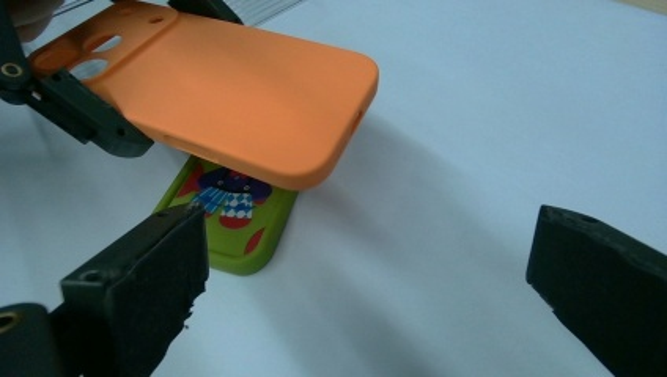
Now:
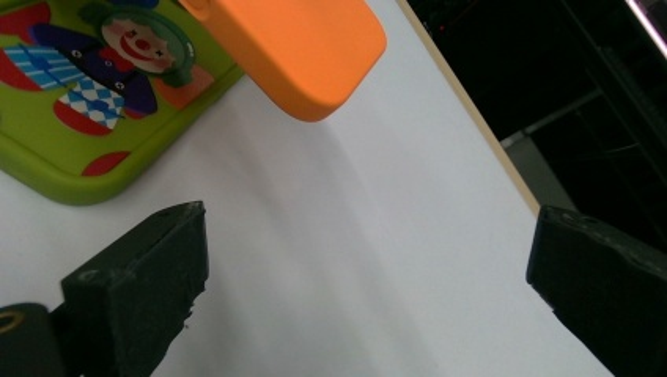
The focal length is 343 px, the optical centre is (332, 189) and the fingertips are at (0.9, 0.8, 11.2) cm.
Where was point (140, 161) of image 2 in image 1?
[272, 230]
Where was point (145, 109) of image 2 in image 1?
[264, 194]
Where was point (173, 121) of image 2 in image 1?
[284, 194]
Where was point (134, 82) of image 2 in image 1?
[253, 181]
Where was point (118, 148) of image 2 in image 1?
[258, 228]
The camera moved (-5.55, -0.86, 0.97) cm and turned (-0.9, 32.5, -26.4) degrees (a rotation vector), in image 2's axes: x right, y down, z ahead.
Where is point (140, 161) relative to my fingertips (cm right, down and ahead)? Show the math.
Match in image 1: (272, 230)
Lens distortion: small
Corrected for the turn = (272, 230) rotated by (0.9, -32.5, 26.4) degrees = (10, 141)
Shift in x = 10 - 140 = -130 px
Pixels from centre = 10 - 332 = -322 px
Depth = (focal length * move right - pixels from centre * move ahead) / shift = (343 * (-5.55) - (-322) * 0.97) / (-130) = (-1903.65 - (-312.34)) / (-130) = -1591.31 / (-130) = 12.2 cm
Right of the camera = (x - centre x) * depth / focal length = (140 - 332) * 12.2 / 343 = -6.8 cm
Down from the camera = (y - centre y) * depth / focal length = (161 - 189) * 12.2 / 343 = -1.0 cm
From the fingertips = (right, down, depth) - fingertips = (-6.8, -1.0, 12.2) - (0.9, 0.8, 11.2) = (-7.7, -1.8, 1.0) cm
Would closing now pinch that exact spot? no
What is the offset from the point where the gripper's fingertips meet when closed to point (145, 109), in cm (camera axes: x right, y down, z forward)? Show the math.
Match in image 1: (264, 194)
Lens distortion: small
Corrected for the turn = (264, 194) rotated by (0.9, -32.5, 26.4) degrees = (23, 92)
Shift in x = 23 - 145 = -122 px
Pixels from centre = 23 - 332 = -309 px
Depth = (focal length * move right - pixels from centre * move ahead) / shift = (343 * (-5.55) - (-309) * 0.97) / (-122) = (-1903.65 - (-299.73)) / (-122) = -1603.92 / (-122) = 13.1 cm
Right of the camera = (x - centre x) * depth / focal length = (145 - 332) * 13.1 / 343 = -7.1 cm
Down from the camera = (y - centre y) * depth / focal length = (109 - 189) * 13.1 / 343 = -3.1 cm
From the fingertips = (right, down, depth) - fingertips = (-7.1, -3.1, 13.1) - (0.9, 0.8, 11.2) = (-8.0, -3.9, 1.9) cm
Would closing now pinch that exact spot? no
